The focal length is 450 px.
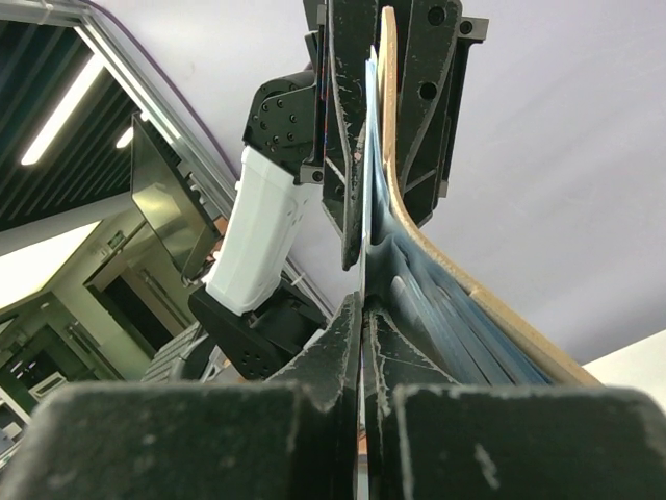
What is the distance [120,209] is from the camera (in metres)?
4.663

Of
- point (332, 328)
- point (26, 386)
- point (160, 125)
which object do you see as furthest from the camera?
point (26, 386)

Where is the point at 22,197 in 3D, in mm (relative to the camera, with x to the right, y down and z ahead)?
(-2446, -416, 3731)

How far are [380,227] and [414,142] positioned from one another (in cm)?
6.6

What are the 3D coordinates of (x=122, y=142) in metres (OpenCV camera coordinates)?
(-1.871, -0.962, 4.156)

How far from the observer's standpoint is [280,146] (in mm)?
340

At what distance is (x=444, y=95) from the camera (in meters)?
0.206

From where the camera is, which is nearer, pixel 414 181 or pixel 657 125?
pixel 414 181

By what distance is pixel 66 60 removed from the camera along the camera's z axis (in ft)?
9.348

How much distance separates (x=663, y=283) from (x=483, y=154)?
0.312 metres

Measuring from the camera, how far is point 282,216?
0.382m

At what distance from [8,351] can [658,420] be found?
5277 mm

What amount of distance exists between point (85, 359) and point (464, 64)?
16.651 ft

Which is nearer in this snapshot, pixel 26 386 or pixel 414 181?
pixel 414 181

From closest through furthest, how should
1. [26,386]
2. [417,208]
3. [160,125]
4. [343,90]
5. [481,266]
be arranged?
[343,90] < [417,208] < [481,266] < [160,125] < [26,386]

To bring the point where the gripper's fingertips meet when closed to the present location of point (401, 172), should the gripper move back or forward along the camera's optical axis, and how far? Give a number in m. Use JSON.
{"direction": "forward", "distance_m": 0.027}

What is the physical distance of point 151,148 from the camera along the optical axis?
2.147ft

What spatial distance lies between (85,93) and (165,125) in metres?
2.955

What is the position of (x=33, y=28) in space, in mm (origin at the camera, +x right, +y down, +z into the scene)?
(-1571, -1167, 2488)

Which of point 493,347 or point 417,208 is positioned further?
point 417,208

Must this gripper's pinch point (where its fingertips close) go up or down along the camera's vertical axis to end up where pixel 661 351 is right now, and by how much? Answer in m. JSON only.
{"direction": "down", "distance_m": 0.115}

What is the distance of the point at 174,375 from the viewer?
0.624 m

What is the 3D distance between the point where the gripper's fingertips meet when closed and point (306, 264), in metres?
0.656

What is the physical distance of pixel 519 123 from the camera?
59.2cm

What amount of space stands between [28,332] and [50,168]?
1.687 m

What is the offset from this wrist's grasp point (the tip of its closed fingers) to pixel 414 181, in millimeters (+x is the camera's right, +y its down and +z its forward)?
(28, -49, 55)

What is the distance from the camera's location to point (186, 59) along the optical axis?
0.740m
